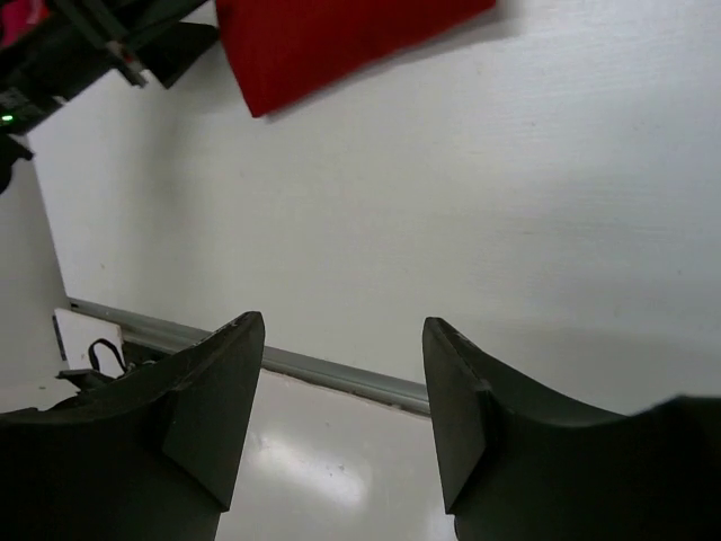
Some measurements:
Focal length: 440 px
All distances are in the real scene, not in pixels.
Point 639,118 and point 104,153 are 62.0 cm apart.
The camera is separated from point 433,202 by 37.7 cm.
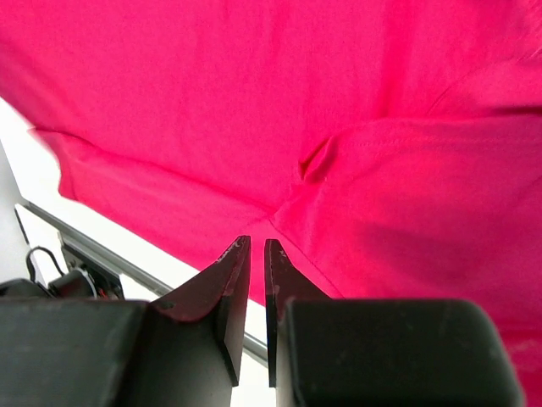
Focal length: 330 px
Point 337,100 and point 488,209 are 10.2 cm apart.
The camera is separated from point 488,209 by 16.9 cm.
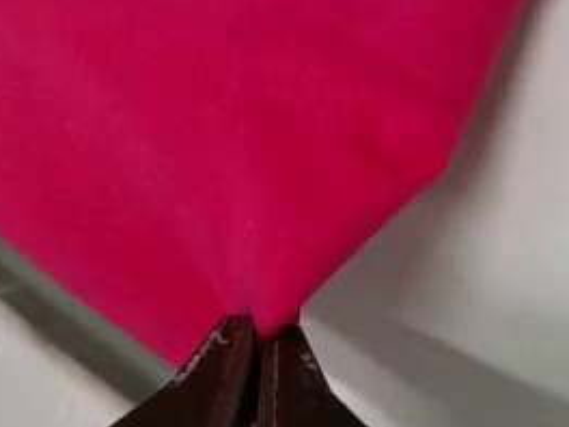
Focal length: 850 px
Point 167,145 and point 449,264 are 7.2 cm apart.
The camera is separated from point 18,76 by 23.0 cm.
